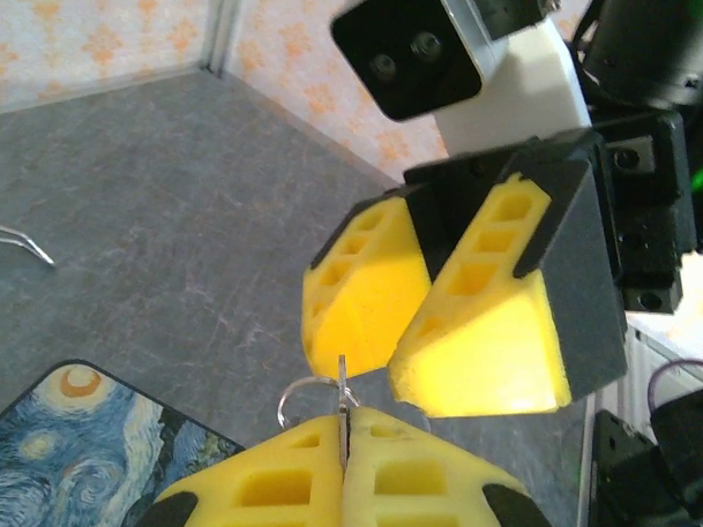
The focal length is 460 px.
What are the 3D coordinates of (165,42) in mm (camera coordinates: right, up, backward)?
(-279, 332, -675)

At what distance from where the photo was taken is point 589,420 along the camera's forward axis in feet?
1.641

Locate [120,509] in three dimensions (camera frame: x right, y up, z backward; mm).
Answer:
(-113, -120, -217)

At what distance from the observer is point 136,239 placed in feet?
1.423

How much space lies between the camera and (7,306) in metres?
0.340

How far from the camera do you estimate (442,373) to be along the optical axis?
0.319 ft

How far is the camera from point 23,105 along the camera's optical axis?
0.514m

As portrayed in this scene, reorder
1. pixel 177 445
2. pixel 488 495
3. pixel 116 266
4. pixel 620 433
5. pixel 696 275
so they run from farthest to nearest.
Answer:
pixel 696 275 > pixel 620 433 > pixel 116 266 > pixel 177 445 > pixel 488 495

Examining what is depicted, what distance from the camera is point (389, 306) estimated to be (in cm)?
14.4

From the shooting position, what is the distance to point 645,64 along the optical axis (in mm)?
144

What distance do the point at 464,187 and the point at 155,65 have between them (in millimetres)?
679

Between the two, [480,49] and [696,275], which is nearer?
[480,49]

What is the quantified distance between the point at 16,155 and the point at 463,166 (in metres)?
0.482

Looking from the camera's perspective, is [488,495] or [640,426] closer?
[488,495]

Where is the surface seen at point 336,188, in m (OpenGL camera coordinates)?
(-0.021, 0.104, -0.631)

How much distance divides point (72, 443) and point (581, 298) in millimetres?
247

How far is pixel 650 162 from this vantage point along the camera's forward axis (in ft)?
0.418

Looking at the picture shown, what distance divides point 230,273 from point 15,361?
0.188 meters

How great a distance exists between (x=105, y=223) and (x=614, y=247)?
0.436 meters

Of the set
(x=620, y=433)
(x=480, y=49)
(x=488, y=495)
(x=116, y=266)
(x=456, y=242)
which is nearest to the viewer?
(x=488, y=495)

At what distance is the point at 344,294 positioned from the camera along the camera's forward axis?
0.131 m

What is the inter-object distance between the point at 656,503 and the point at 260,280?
40.2 cm

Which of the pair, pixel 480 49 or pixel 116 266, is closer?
pixel 480 49
